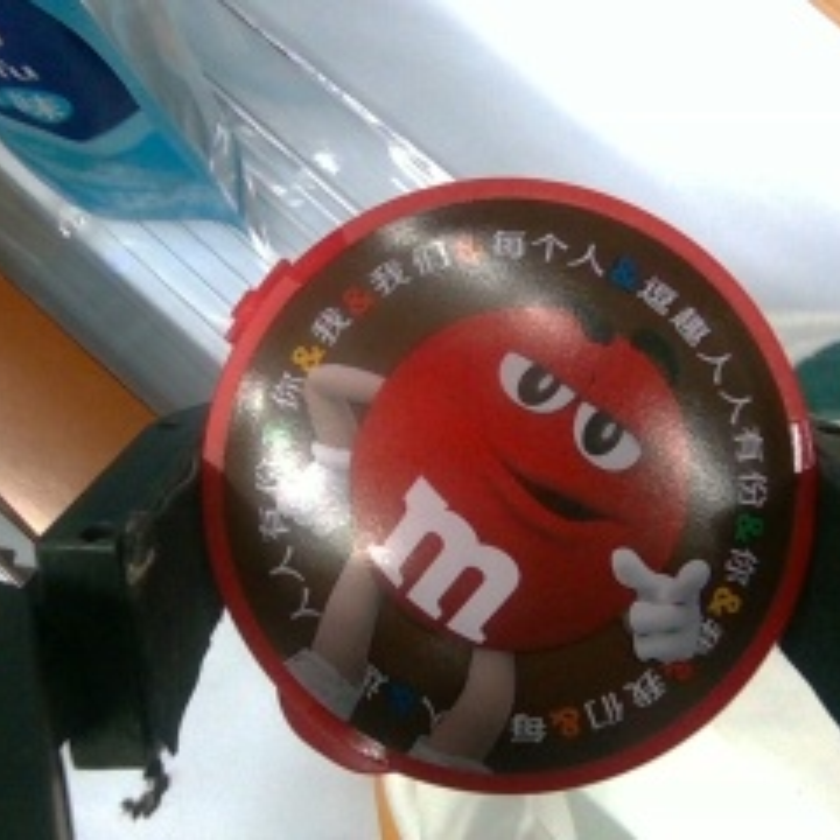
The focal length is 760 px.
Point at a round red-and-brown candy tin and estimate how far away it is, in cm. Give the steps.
Position in the image: (512, 488)
Endpoints: (204, 484), (813, 484)
Apparent size = 813 - 204 = 609 px
Actual size ≈ 6.7 cm
Distance from the camera = focal length * actual size / apparent size = 760 * 6.7 / 609 = 8.4 cm
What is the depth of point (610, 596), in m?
0.084
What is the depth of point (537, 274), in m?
0.082
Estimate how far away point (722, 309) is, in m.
0.082
